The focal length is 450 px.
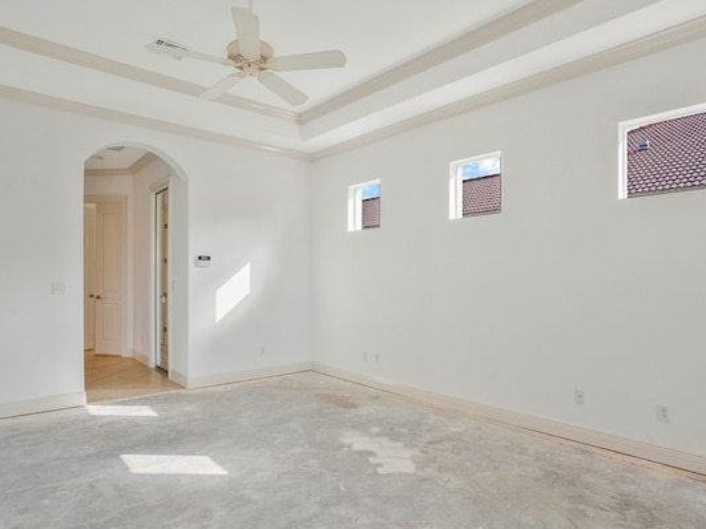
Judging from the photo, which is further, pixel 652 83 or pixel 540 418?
pixel 540 418

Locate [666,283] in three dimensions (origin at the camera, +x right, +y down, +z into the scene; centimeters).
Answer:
(215, 13, 299)

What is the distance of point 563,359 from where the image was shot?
3.54 metres

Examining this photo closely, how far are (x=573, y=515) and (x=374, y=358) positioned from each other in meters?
3.08

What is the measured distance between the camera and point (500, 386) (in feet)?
13.0

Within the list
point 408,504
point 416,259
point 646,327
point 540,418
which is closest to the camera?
point 408,504

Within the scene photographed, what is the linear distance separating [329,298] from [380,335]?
107cm

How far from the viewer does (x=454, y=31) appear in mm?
3595

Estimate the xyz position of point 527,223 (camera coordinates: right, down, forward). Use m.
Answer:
(1.49, -0.35, 3.80)

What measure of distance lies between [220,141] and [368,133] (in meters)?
1.78

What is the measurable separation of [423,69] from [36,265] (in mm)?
3997

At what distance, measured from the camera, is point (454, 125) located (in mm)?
4416

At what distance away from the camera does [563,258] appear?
3553 millimetres

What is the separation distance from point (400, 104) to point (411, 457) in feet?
10.4

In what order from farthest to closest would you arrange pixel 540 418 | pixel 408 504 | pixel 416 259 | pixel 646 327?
pixel 416 259 → pixel 540 418 → pixel 646 327 → pixel 408 504

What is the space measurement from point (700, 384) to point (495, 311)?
1.58 metres

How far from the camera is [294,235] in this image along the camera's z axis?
241 inches

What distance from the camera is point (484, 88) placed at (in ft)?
13.0

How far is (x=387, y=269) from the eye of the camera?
5121 mm

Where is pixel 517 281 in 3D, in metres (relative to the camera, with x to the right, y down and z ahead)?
(1.44, 0.15, 3.85)

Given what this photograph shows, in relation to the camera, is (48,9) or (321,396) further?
(321,396)

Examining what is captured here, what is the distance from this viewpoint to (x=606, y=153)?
10.8 ft

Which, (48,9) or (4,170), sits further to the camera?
(4,170)
